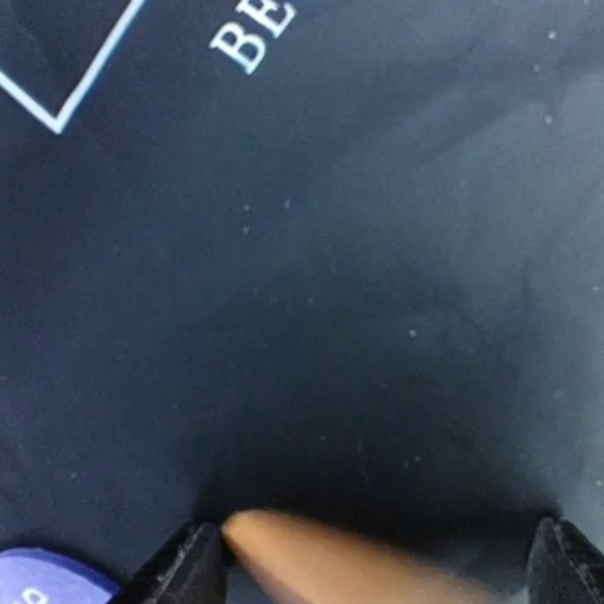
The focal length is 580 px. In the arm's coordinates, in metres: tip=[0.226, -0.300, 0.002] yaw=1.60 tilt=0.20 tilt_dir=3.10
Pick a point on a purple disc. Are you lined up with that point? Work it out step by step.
Purple disc: at (36, 596)
Where the gripper would land: (377, 551)
Error right in the picture ≈ -0.074 m
Error up in the picture ≈ -0.020 m
Picture right, in the arm's axes = (cos(yaw), sin(yaw)) = (cos(1.60), sin(1.60)) = (-0.029, 1.000)
Picture up, in the arm's axes = (-sin(yaw), cos(yaw)) = (-1.000, -0.029)
Move = error right × picture right + error up × picture up = -0.074 × (-0.029, 1.000) + (-0.020) × (-1.000, -0.029) = (0.022, -0.073) m
Goal = tip + move = (0.226, -0.300) + (0.022, -0.073) = (0.248, -0.373) m
Distance to move = √(0.022² + (-0.073)²) = 0.076 m
Lined up (within 0.02 m)? 0.076 ≥ 0.02, so no
